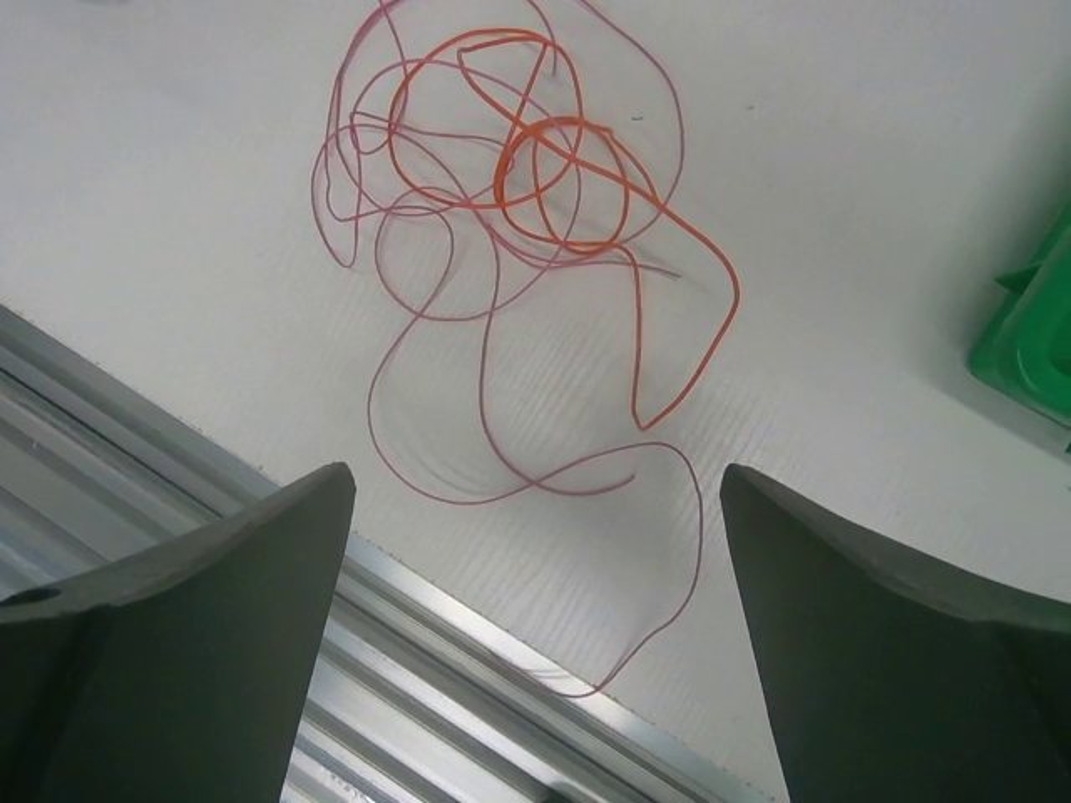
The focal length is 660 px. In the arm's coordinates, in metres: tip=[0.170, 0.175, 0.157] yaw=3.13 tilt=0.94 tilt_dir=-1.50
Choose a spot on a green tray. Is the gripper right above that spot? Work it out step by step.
Green tray: at (1021, 355)
Going straight down, the gripper lands at: (578, 461)
Gap right in the image: about 0.155 m
Gap up in the image: about 0.039 m
Image right, in the arm's axes = (cos(yaw), sin(yaw)) = (cos(3.13), sin(3.13)) = (-1.000, 0.012)
Image up, in the arm's axes = (-sin(yaw), cos(yaw)) = (-0.012, -1.000)
Move = gap right * image right + gap up * image up = 0.155 * (-1.000, 0.012) + 0.039 * (-0.012, -1.000) = (-0.155, -0.037) m
Target = tip + move = (0.170, 0.175) + (-0.155, -0.037) = (0.015, 0.138) m
Distance to move = sqrt((-0.155)^2 + (-0.037)^2) = 0.159 m
Lined up (within 0.02 m)? 0.159 >= 0.02, so no
